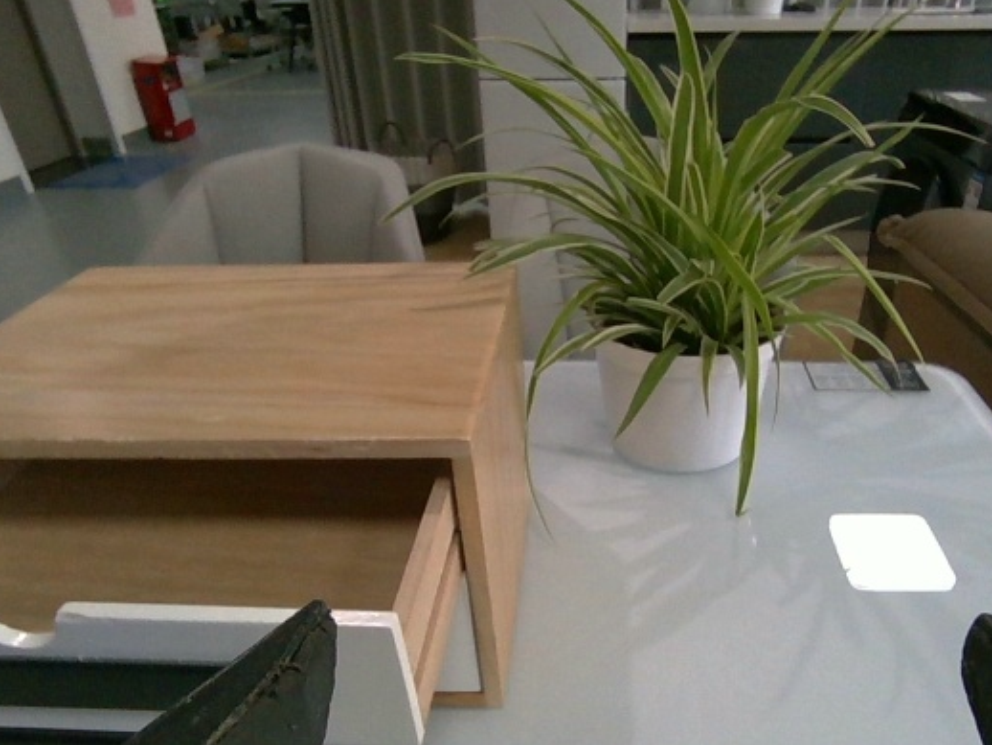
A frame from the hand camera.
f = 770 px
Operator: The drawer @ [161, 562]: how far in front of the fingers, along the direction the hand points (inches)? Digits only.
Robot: 10.5
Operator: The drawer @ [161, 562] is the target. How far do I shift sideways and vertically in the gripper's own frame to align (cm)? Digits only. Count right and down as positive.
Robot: (-24.9, 19.2)
